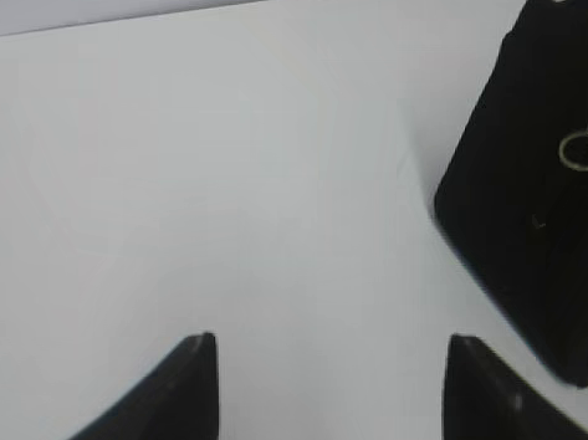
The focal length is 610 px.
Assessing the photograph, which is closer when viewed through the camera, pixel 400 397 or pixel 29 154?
pixel 400 397

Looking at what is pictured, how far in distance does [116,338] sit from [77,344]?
0.023 metres

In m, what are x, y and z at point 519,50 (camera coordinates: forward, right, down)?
(0.305, 0.113, -0.085)

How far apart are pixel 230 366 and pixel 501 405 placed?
11.19 inches

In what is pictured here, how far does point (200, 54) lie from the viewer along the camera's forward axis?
0.535 meters

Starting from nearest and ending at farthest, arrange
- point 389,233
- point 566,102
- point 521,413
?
point 521,413 → point 566,102 → point 389,233

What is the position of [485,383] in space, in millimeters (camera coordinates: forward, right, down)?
(95, 30, 26)

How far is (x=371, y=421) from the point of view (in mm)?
331

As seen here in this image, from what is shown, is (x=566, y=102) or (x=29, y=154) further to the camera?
(x=29, y=154)

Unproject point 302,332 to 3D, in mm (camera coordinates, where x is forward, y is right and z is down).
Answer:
(366, 5, 67)

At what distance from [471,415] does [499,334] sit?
278 millimetres

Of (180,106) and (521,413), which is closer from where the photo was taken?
(521,413)

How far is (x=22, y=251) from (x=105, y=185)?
0.234ft

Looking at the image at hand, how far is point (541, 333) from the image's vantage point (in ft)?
1.130

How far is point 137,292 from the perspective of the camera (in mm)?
394

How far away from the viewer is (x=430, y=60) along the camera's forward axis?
50.0cm

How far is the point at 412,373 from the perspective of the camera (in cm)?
34.5

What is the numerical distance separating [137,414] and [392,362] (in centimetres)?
27.8

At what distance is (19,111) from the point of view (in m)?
0.513

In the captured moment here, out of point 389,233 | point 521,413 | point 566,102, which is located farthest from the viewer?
point 389,233

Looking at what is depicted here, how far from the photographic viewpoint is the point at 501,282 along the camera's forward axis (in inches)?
14.46

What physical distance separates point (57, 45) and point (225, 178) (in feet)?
0.783

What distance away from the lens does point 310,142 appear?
0.459 meters
